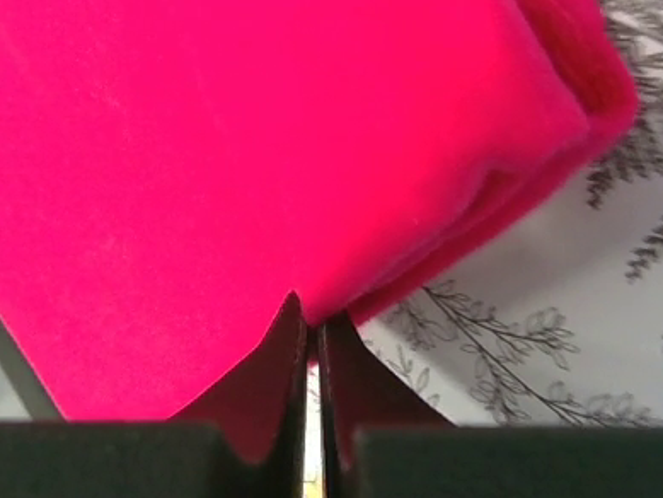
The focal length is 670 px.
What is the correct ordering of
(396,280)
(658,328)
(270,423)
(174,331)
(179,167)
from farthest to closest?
(174,331)
(179,167)
(396,280)
(658,328)
(270,423)

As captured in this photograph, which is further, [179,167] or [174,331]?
[174,331]

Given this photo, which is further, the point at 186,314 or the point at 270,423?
the point at 186,314

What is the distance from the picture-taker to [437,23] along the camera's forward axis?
0.10 m

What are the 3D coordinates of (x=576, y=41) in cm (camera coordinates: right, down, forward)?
(3.5, -2.9, 9.3)

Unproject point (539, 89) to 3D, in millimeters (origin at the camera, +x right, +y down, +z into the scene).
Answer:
(29, -22, 93)

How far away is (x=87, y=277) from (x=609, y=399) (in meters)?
0.15

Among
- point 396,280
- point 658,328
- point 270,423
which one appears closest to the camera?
point 270,423

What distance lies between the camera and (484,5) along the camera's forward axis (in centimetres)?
9.4

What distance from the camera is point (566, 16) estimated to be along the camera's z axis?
93 millimetres

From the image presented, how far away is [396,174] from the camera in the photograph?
0.11 meters

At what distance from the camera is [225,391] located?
0.296ft

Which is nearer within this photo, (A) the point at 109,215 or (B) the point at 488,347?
(B) the point at 488,347

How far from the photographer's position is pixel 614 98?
0.308 ft

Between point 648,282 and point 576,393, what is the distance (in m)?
0.03

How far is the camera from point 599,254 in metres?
0.11

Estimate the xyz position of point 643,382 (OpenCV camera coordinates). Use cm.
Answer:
(5.2, 2.2, 11.3)

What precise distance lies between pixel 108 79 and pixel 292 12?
0.07m

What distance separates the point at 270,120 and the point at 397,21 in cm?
3.7

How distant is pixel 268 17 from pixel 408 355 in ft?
0.26

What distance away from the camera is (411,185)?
0.366 ft

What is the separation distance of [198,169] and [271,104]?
0.04m

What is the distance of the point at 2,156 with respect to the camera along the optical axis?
0.695ft
